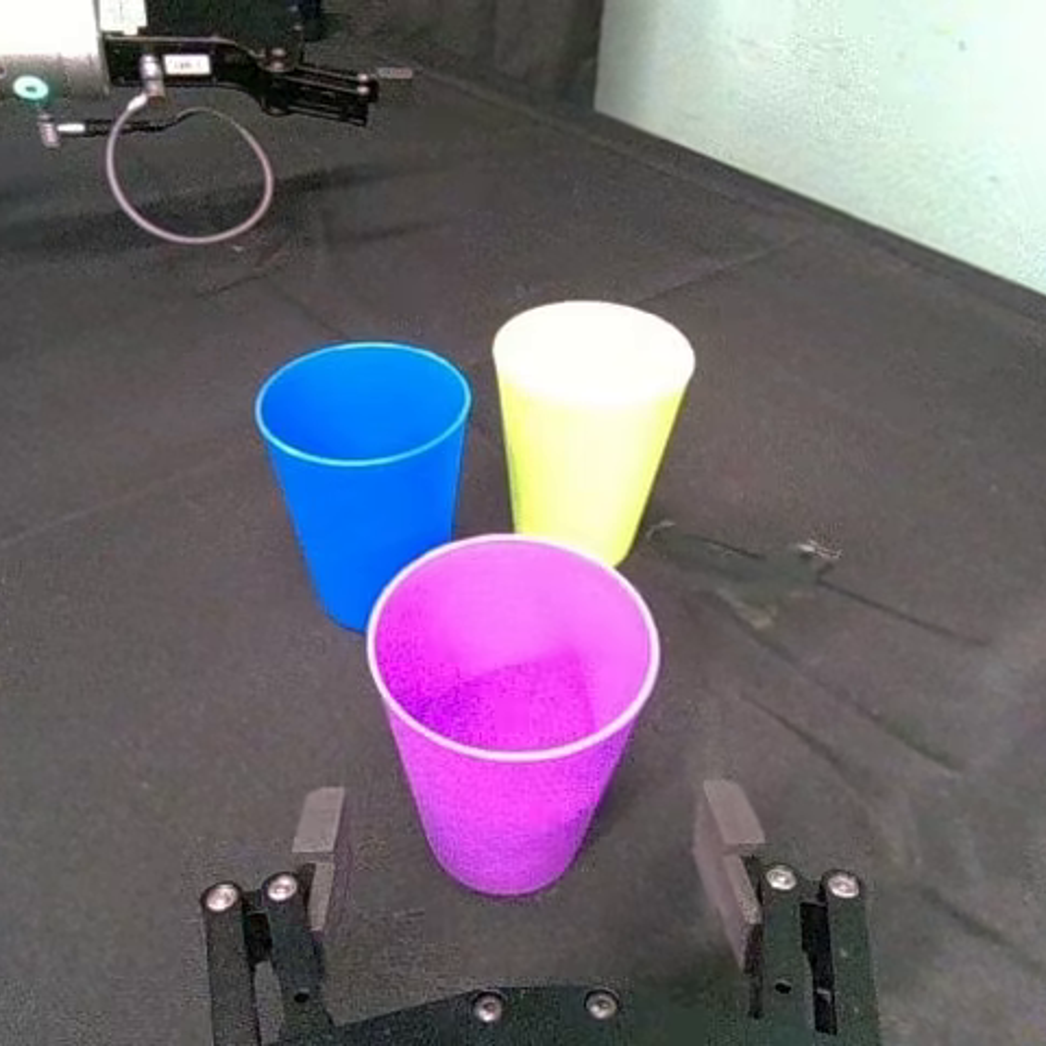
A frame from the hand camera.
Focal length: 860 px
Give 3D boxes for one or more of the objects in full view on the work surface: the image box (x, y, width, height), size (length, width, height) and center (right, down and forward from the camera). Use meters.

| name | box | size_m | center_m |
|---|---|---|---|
| purple cup | [366, 534, 294, 362] | [0.064, 0.062, 0.085] | [-0.005, 0.054, 0.216] |

